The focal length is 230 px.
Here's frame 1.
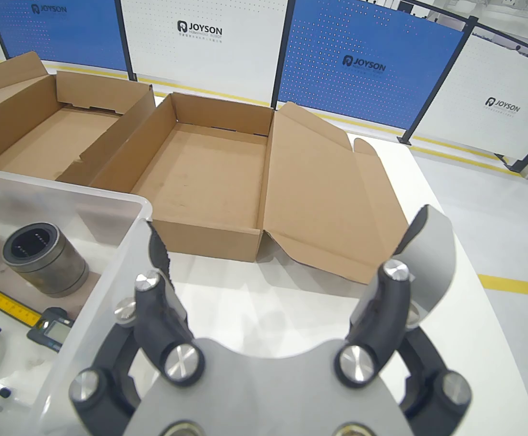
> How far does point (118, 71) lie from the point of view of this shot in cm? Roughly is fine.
228
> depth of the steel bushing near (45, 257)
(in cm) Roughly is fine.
21
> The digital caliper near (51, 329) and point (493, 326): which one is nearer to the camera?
digital caliper near (51, 329)
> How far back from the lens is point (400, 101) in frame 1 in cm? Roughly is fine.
210
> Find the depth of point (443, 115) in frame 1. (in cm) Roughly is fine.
210
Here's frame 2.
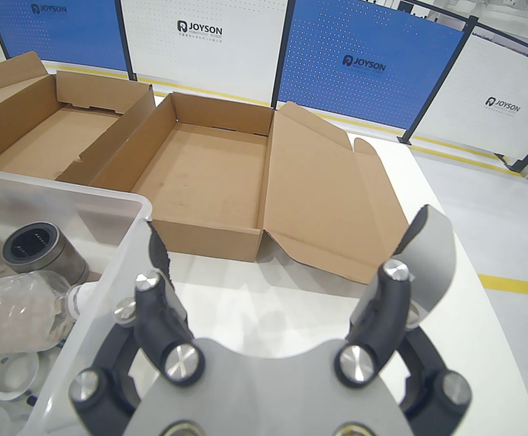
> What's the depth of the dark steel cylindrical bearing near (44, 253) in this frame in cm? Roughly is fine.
21
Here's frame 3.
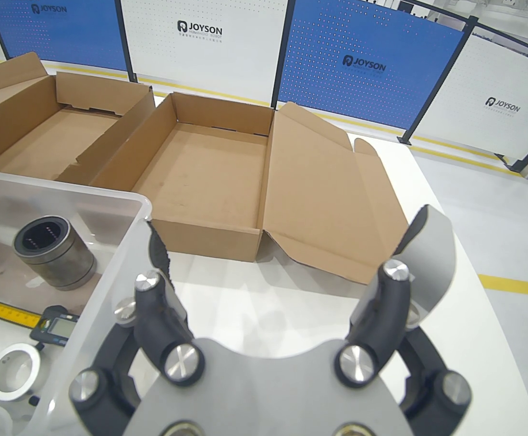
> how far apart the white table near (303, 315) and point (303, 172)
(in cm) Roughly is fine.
21
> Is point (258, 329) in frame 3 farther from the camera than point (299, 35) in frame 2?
No
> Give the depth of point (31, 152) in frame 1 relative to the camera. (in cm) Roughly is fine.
38
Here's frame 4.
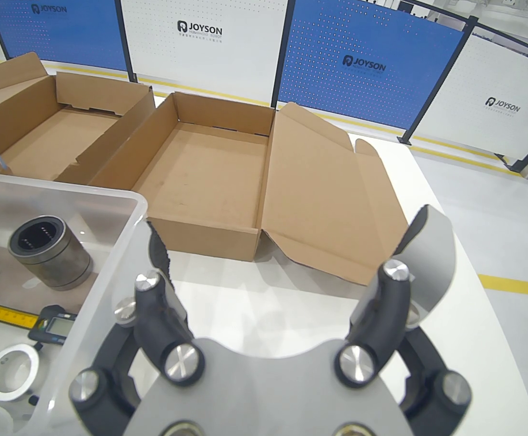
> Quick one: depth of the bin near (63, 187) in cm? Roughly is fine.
23
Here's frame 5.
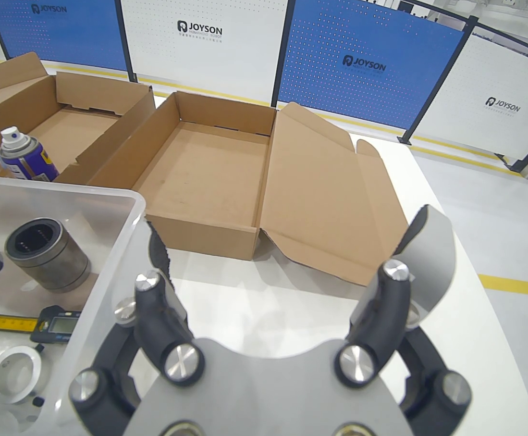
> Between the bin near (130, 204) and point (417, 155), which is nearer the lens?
bin near (130, 204)
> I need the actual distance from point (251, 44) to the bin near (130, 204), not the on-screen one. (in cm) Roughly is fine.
230
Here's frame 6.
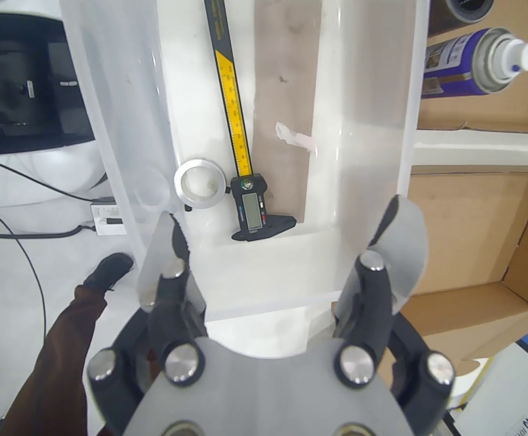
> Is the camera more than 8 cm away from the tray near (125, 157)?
Yes
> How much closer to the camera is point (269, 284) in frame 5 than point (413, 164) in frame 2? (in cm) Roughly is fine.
23
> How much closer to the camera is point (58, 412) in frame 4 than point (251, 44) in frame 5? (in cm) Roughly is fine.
182
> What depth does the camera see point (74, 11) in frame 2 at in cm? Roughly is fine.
188
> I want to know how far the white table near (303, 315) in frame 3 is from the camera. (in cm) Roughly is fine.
28
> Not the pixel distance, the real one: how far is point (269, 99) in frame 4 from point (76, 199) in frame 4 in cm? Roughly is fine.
240
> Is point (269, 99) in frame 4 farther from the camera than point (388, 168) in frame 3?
Yes
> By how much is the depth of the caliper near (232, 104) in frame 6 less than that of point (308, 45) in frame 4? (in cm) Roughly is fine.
168
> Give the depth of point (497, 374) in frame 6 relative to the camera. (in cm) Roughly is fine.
191
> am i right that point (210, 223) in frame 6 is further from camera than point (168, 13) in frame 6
Yes
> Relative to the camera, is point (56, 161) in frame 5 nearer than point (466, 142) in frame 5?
Yes
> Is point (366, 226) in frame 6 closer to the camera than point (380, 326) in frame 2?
No
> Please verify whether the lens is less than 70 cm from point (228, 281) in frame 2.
Yes
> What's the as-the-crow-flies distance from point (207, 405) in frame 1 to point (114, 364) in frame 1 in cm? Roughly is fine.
4
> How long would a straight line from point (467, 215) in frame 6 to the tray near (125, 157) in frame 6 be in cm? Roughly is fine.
40
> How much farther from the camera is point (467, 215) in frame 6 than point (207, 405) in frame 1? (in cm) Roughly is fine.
25
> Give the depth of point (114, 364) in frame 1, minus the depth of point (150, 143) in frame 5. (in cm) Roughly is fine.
-33
